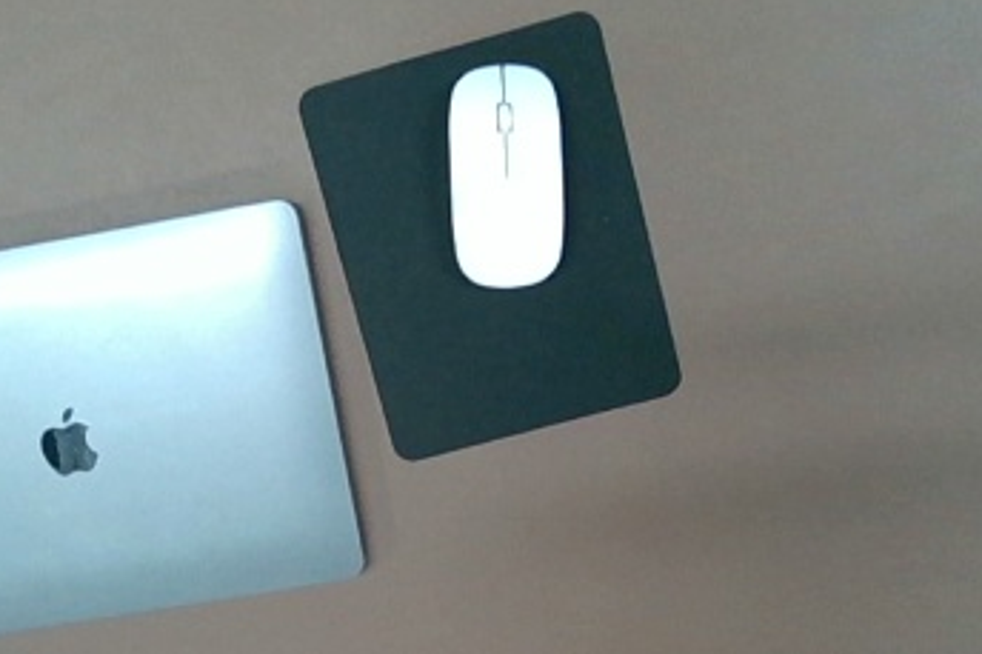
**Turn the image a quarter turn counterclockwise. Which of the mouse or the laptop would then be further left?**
the mouse

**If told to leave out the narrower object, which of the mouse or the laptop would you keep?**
the laptop

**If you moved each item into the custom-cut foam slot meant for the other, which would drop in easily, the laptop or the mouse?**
the mouse

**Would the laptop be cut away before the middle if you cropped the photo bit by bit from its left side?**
yes

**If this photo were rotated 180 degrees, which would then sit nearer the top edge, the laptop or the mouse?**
the laptop

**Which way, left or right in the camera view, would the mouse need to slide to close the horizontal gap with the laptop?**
left

